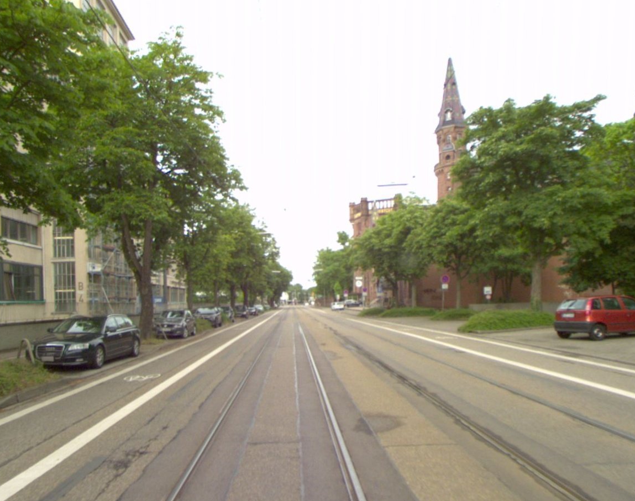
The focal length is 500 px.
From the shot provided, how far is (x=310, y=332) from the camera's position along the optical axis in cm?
2426

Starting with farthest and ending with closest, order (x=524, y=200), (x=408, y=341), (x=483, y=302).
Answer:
1. (x=483, y=302)
2. (x=524, y=200)
3. (x=408, y=341)

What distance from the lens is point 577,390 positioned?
865 centimetres

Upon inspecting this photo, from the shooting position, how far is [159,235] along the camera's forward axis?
2125 cm

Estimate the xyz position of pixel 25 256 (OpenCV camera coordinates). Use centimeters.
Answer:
(-2073, 43, 3449)

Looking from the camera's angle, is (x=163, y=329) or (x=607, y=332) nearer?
(x=607, y=332)

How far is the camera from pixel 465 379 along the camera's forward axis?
10.0 meters

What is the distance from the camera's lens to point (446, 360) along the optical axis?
12.8 m

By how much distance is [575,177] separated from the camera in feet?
78.3

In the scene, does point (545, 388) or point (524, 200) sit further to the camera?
point (524, 200)

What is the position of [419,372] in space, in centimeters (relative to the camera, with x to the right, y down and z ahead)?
(219, 269, 1092)

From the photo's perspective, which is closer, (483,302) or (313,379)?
(313,379)

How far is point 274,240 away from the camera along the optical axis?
64.1 m

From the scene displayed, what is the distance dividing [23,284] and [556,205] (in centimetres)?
3605

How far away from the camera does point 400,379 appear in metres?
10.0

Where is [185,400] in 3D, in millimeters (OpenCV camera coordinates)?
(-2307, 2611, 8384)

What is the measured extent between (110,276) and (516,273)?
35.3 m

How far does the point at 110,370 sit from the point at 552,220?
57.5 ft

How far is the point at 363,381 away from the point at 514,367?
4127 millimetres

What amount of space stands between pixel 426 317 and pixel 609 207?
17.1 m

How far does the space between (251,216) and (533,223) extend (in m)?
30.3

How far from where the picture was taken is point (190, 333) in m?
24.6

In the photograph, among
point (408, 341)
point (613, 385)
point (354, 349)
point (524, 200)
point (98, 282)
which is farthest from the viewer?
point (98, 282)
